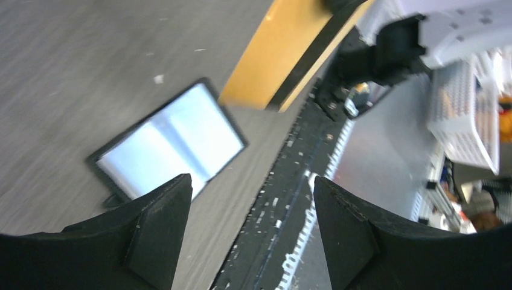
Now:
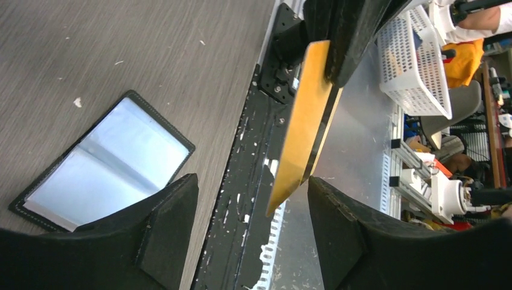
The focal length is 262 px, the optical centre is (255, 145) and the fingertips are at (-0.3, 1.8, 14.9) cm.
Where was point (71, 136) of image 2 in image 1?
[147, 108]
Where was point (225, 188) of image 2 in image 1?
[266, 190]
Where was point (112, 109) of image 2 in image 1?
[186, 91]
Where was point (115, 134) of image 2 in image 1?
[185, 114]
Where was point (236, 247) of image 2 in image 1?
[264, 249]
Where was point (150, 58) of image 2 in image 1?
[227, 51]
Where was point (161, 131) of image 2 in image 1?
[224, 121]
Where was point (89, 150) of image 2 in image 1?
[159, 125]
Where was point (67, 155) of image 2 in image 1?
[141, 125]
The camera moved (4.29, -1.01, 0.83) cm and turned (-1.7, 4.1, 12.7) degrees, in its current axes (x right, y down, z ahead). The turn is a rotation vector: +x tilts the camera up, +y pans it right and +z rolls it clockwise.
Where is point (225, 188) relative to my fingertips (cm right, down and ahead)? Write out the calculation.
In image 1: (266, 190)
Lens distortion: small
Without the rotation = (266, 190) rotated by (1.7, -4.1, -12.7) degrees = (256, 181)
Parallax in x = 256 - 225 = 31 px
Pixels from centre = 256 - 255 = 1 px
Depth = (focal length * move right - pixels from centre * move ahead) / parallax = (262 * 4.29 - 1 * 0.83) / 31 = (1123.98 - 0.83) / 31 = 1123.15 / 31 = 36.2 cm
Right of the camera = (x - centre x) * depth / focal length = (225 - 255) * 36.2 / 262 = -4.1 cm
Down from the camera = (y - centre y) * depth / focal length = (188 - 145) * 36.2 / 262 = 5.9 cm
Offset = (right, down, depth) - fingertips = (-4.1, 5.9, 36.2) - (-0.3, 1.8, 14.9) = (-3.8, 4.1, 21.3) cm
Would the fingertips close on that exact spot? no
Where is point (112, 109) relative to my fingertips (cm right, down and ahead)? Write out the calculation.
In image 1: (186, 91)
Lens distortion: small
Without the rotation = (186, 91) rotated by (1.7, -4.1, -12.7) degrees = (154, 101)
Parallax in x = 154 - 112 = 42 px
Pixels from centre = 154 - 255 = -101 px
Depth = (focal length * move right - pixels from centre * move ahead) / parallax = (262 * 4.29 - (-101) * 0.83) / 42 = (1123.98 - (-83.83)) / 42 = 1207.81 / 42 = 28.8 cm
Right of the camera ≈ -15.9 cm
Down from the camera ≈ -4.1 cm
Offset = (right, down, depth) - fingertips = (-15.9, -4.1, 28.8) - (-0.3, 1.8, 14.9) = (-15.6, -5.9, 13.9) cm
Would the fingertips close on that exact spot? no
